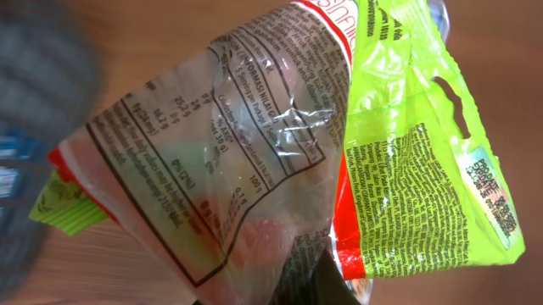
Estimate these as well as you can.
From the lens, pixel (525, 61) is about 559mm away.
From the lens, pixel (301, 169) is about 76mm away.
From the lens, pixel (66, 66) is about 397mm away.
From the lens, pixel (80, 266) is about 374mm away.
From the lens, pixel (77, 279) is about 372mm away.
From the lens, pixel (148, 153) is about 69mm away.
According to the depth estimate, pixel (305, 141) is 78mm from the camera.
